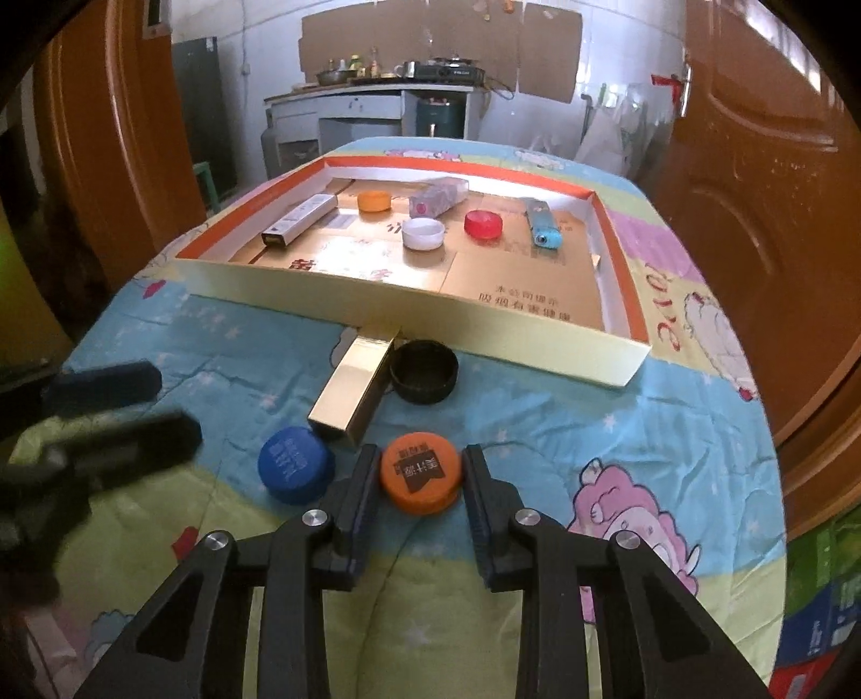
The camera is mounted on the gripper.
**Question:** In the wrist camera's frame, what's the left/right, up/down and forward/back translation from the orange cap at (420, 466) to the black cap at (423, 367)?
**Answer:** right by 0.1 cm; up by 3.5 cm; forward by 3.6 cm

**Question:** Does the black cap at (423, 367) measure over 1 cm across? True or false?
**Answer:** true

